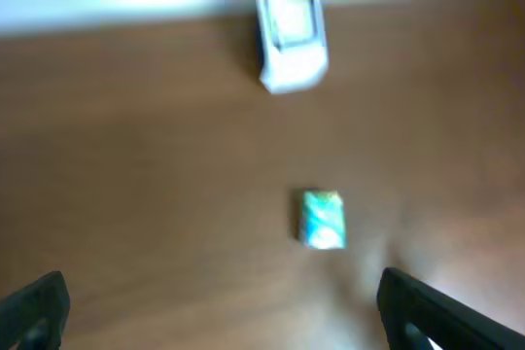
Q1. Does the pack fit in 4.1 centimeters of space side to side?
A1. nope

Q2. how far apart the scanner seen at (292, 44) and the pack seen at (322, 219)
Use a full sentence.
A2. Measured point to point, the scanner and the pack are 25.1 centimeters apart.

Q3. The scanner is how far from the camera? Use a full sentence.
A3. The range from the camera to the scanner is 44.1 centimeters.

